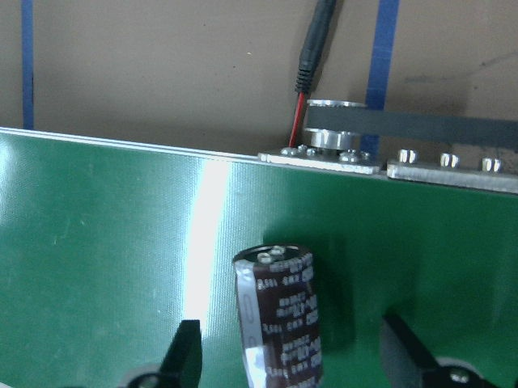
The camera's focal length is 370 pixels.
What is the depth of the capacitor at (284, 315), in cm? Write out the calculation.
Real size ≈ 2.9 cm
Opposite edges: (240, 320), (318, 313)
Apparent size = sqrt((318 - 240)^2 + (320 - 313)^2) = 78 px
Distance from the camera = focal length * real size / apparent size = 370 * 2.9 / 78 = 13.8 cm
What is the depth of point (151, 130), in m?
0.25
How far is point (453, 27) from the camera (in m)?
0.18
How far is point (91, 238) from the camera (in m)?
0.19
